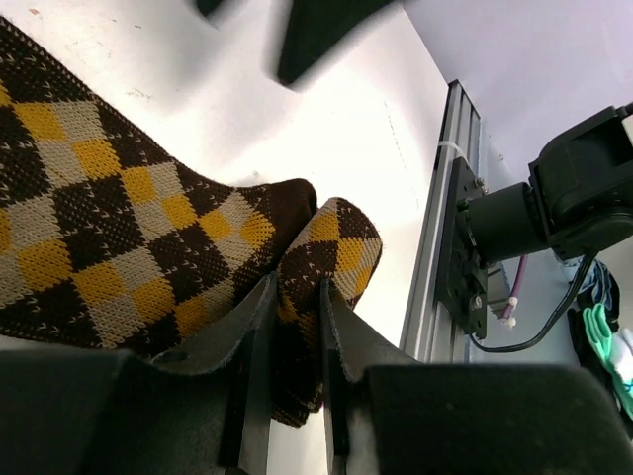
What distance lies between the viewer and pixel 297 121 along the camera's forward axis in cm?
23.5

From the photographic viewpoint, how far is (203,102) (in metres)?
0.18

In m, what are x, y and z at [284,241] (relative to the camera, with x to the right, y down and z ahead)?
(-0.013, 0.001, 0.161)

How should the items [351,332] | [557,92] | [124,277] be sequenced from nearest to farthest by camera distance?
1. [351,332]
2. [124,277]
3. [557,92]

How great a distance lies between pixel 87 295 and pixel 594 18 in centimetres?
59.9

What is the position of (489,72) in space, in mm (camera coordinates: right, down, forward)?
(242, -233, 534)

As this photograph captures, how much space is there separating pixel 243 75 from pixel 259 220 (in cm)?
9.8

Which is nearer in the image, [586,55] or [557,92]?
[586,55]

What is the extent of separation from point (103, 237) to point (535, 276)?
1.856 feet

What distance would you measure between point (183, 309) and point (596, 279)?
0.69 m

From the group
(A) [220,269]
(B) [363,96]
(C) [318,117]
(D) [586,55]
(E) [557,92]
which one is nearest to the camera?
(A) [220,269]

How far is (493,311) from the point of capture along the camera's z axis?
37.9 centimetres

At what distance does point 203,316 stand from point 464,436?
11.6cm

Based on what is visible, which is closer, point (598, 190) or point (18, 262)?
point (18, 262)

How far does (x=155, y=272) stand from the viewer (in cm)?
12.7

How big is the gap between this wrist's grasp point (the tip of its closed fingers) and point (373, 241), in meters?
0.04

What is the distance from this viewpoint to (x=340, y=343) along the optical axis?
84mm

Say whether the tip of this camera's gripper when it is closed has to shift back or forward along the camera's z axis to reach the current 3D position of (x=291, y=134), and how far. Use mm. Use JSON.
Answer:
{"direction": "forward", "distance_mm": 77}

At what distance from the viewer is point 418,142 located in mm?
376

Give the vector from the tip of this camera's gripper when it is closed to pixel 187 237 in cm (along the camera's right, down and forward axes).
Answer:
(-4.1, -1.9, -0.8)

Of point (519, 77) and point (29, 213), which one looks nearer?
point (29, 213)

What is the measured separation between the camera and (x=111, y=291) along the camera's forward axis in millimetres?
117

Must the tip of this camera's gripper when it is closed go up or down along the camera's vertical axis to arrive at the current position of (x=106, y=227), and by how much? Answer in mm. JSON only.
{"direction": "up", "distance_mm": 22}

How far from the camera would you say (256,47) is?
227 mm

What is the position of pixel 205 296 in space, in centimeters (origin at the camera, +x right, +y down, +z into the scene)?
(-3.8, 2.0, 13.6)

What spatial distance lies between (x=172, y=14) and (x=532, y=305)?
0.50 metres

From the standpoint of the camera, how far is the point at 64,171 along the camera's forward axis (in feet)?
0.38
